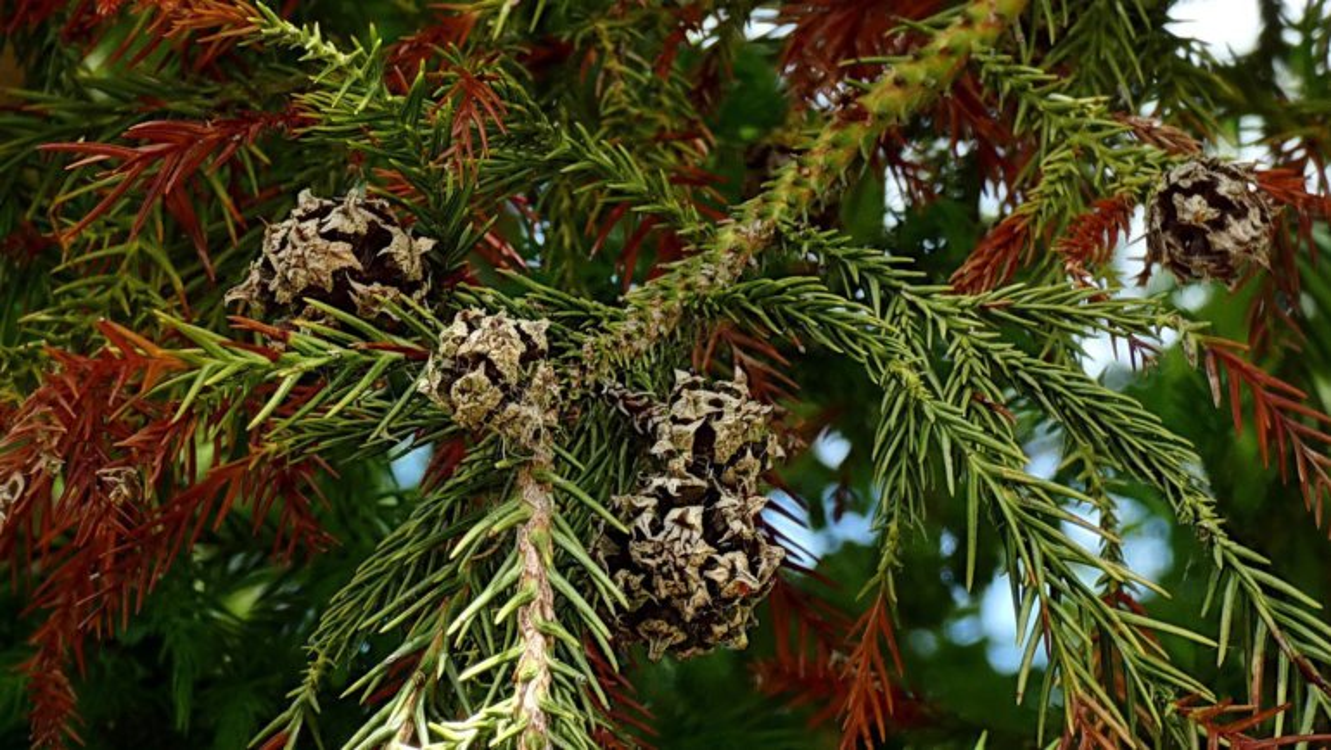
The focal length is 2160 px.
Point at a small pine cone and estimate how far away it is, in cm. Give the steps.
Location: (336, 258)
Edge pixels: (227, 292), (433, 246)
Apparent size = √((433 - 227)² + (292 - 246)²) = 211 px
Actual size ≈ 2.7 cm
Distance from the camera = focal length × actual size / apparent size = 2160 × 2.7 / 211 = 27.6 cm
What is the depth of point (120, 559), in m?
0.323
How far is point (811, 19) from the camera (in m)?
0.372
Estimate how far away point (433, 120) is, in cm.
28.7
